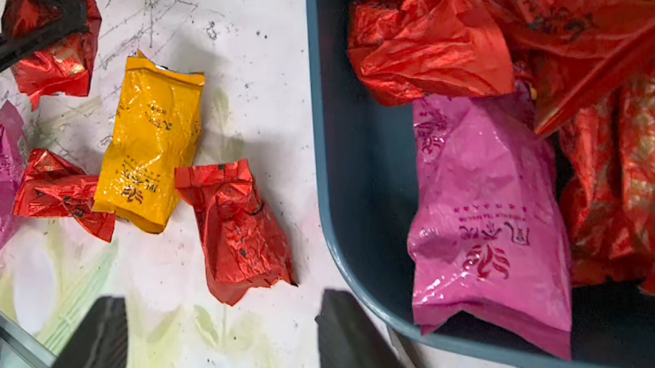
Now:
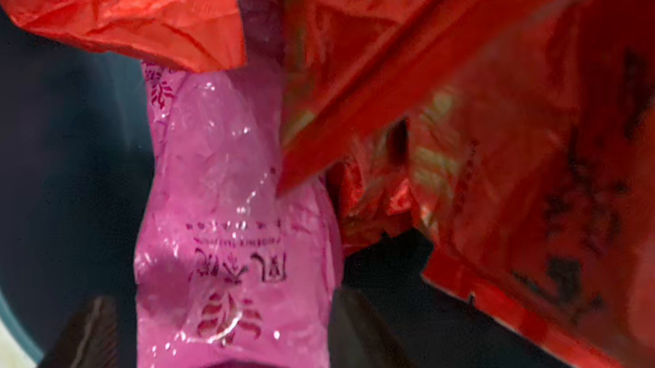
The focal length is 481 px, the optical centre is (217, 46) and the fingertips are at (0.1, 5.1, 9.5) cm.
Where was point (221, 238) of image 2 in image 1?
[481, 214]
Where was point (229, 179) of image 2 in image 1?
[489, 181]
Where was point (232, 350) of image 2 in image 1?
[486, 286]
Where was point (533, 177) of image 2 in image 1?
out of view
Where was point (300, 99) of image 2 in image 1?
[547, 106]
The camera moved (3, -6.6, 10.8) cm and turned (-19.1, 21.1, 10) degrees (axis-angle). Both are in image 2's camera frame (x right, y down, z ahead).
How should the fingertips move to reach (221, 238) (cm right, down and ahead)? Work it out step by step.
Match in image 1: (481, 214)
Lens distortion: small
With the camera's turn undone = (481, 214) rotated by (19.1, -21.1, -10) degrees = (283, 11)
Parallax in y = 11 - 238 = -227 px
Pixels from centre = 11 - 46 = -35 px
Depth = (focal length * move down - pixels from centre * move ahead) / parallax = (481 * (-6.6) - (-35) * 10.8) / (-227) = (-3174.6 - (-378)) / (-227) = -2796.6 / (-227) = 12.3 cm
Right of the camera: about 0.1 cm
Down from the camera: about 4.6 cm
From the fingertips = (right, down, depth) - fingertips = (0.1, 4.6, 12.3) - (0.1, 5.1, 9.5) = (0.0, -0.5, 2.8) cm
Would closing now pinch that exact spot? no
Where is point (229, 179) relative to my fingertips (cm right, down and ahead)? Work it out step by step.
Match in image 1: (489, 181)
Lens distortion: small
With the camera's turn undone = (489, 181) rotated by (19.1, -21.1, -10) degrees = (287, -18)
Parallax in y = -18 - 179 = -197 px
Pixels from centre = -18 - 46 = -64 px
Depth = (focal length * move down - pixels from centre * move ahead) / parallax = (481 * (-6.6) - (-64) * 10.8) / (-197) = (-3174.6 - (-691.2)) / (-197) = -2483.4 / (-197) = 12.6 cm
Right of the camera: about 0.3 cm
Down from the camera: about 3.3 cm
From the fingertips = (right, down, depth) - fingertips = (0.3, 3.3, 12.6) - (0.1, 5.1, 9.5) = (0.2, -1.8, 3.1) cm
Would closing now pinch that exact spot? no
